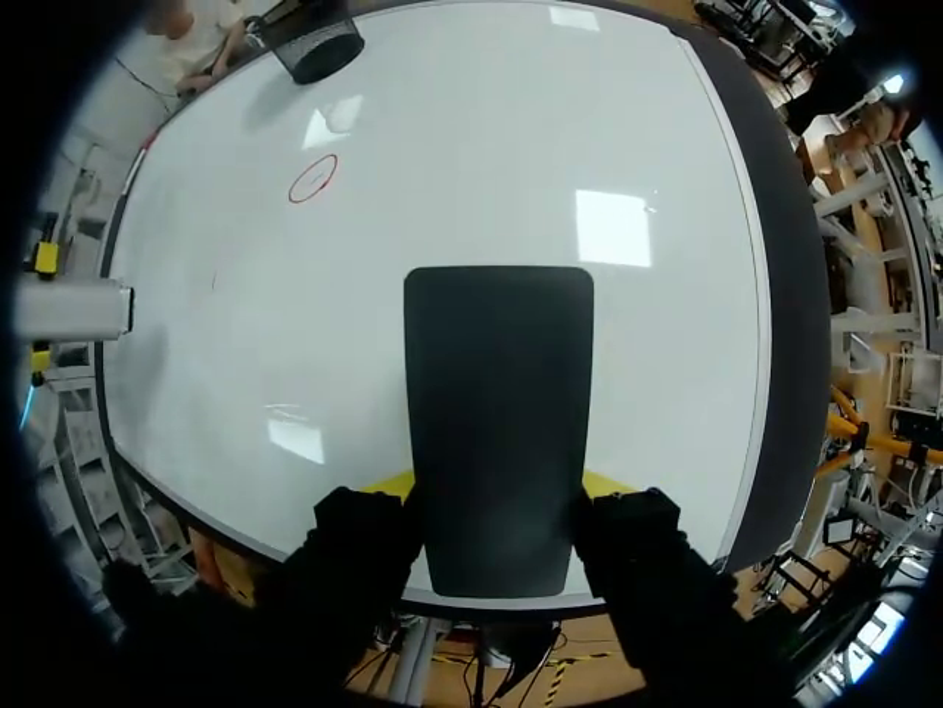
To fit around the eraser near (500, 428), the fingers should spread 5 centimeters.
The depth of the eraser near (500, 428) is 8 centimeters.
